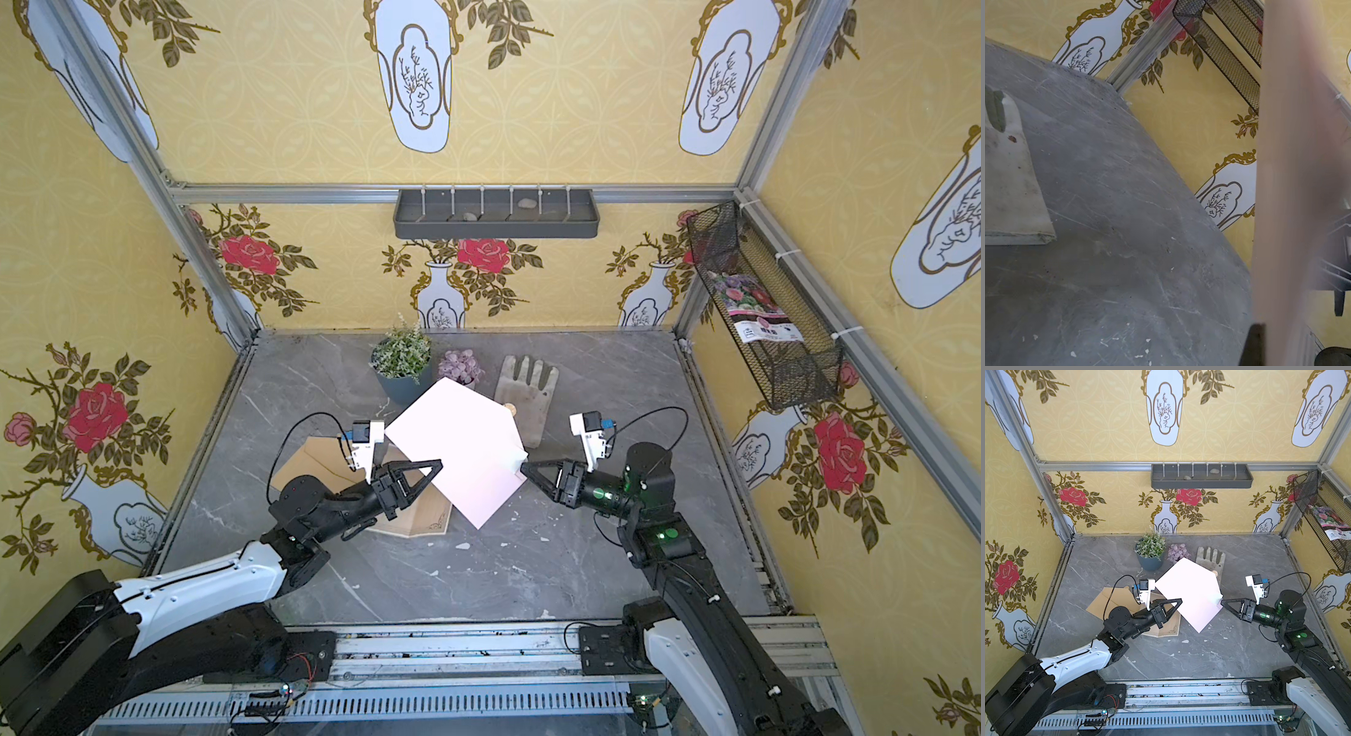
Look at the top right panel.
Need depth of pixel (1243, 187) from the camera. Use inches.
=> Maybe 29.2 inches.
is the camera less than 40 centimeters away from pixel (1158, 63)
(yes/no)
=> No.
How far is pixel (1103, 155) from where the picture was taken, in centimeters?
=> The depth is 58.8 centimeters.
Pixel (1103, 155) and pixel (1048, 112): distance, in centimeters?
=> It's about 10.3 centimeters.
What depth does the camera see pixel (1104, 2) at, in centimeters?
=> Looks like 68.5 centimeters.
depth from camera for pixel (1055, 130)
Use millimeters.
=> Pixel (1055, 130) sits about 546 millimeters away.
